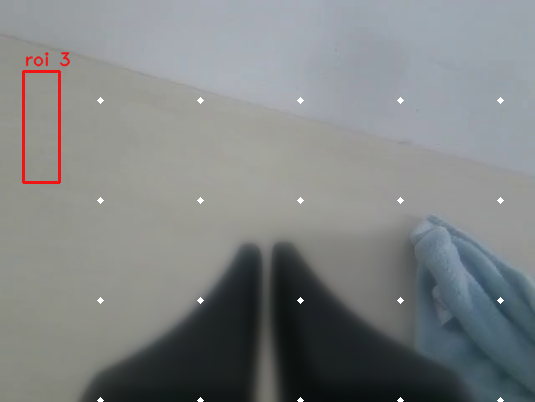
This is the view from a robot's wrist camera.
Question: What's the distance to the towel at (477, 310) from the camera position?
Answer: about 15.1 in

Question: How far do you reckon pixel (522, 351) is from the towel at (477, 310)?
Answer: about 1.8 in

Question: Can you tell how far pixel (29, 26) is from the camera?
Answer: about 23.6 in

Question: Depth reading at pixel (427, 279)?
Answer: about 16.8 in

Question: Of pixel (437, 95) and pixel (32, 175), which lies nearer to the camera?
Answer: pixel (32, 175)

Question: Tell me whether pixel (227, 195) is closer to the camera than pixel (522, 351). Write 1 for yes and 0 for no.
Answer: 0

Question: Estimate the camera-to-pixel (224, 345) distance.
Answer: about 2.6 in

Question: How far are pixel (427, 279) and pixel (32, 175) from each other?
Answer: about 15.9 in

